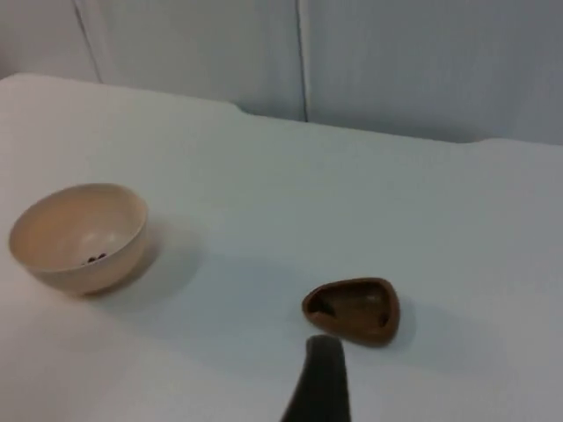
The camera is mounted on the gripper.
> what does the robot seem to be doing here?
reaching toward a small brown dish
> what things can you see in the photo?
there's a pale beige bowl with something small and dark in it, a small brown dish, and a dark gripper tip on a white surface.
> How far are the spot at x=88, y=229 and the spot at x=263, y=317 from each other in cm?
About 25.2 centimetres
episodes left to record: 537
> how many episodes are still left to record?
there are 537 episodes left to record.
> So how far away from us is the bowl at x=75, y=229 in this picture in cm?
About 63.8 centimetres
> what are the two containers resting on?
a white surface
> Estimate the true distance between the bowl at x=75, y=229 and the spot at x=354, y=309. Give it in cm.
About 34.2 centimetres
